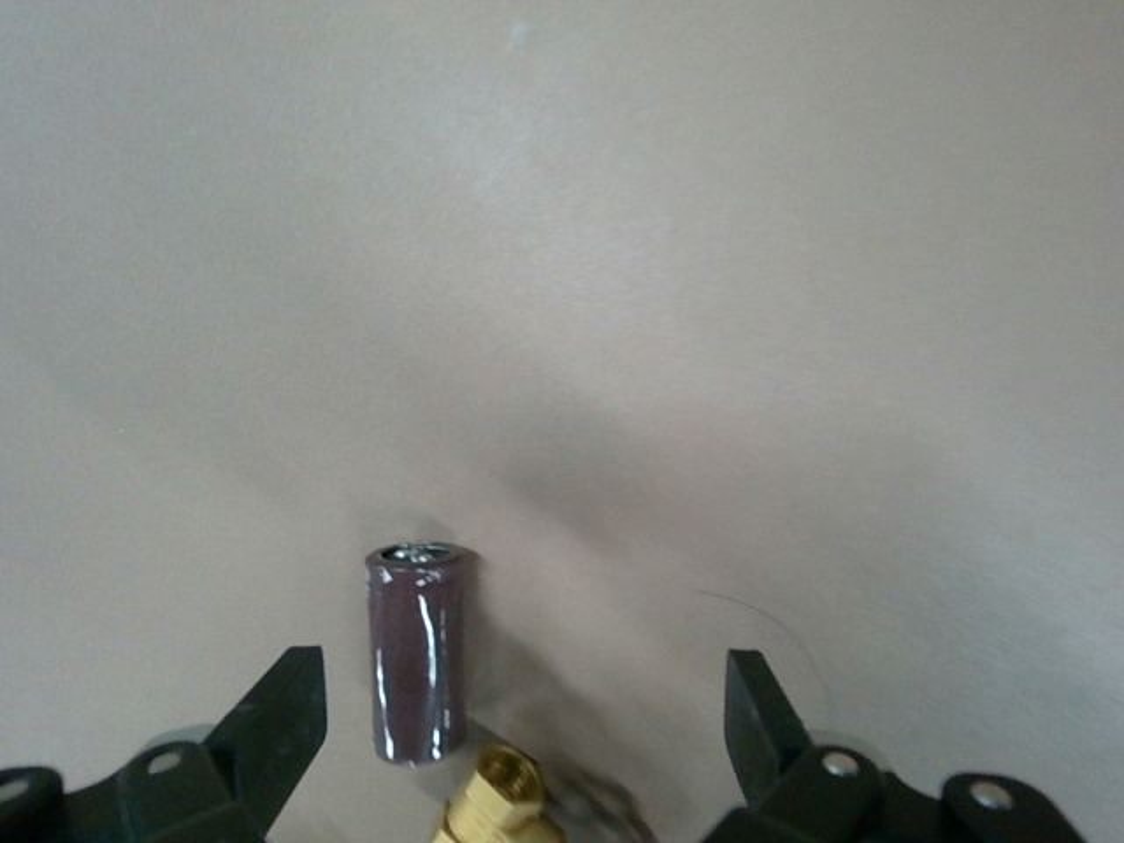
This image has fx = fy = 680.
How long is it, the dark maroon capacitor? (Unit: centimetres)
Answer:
I'd say 6.5 cm.
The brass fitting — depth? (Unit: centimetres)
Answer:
The brass fitting sits about 20.3 cm away.
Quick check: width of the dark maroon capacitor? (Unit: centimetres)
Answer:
Somewhere near 2.8 cm.
